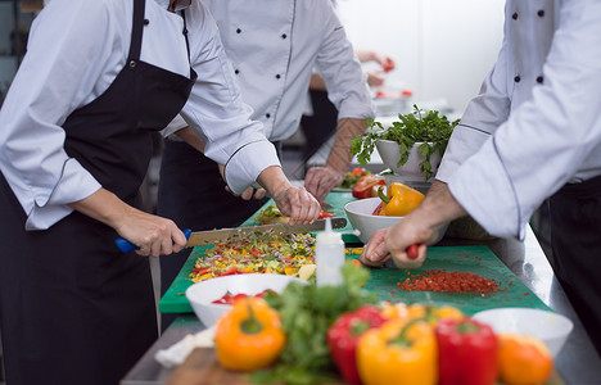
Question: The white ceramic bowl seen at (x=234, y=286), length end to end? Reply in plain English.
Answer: The longest visible dimension of the white ceramic bowl seen at (x=234, y=286) is 0.17 m.

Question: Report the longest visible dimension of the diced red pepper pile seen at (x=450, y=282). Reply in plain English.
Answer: In real life, the diced red pepper pile seen at (x=450, y=282) is about 0.17 m long.

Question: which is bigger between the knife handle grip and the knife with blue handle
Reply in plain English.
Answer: In the comparison of the knife handle grip and the knife with blue handle, the larger is the knife with blue handle.

